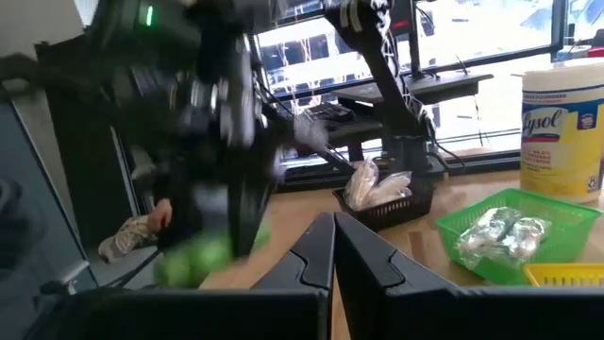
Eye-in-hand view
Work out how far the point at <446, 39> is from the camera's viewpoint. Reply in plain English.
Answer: It's 3.12 m away.
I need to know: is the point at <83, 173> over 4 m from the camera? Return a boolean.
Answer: False
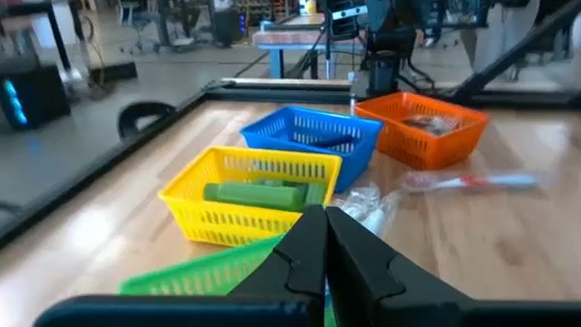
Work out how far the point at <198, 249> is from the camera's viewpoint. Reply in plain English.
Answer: It's 0.33 m away.
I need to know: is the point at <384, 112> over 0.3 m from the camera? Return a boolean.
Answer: True
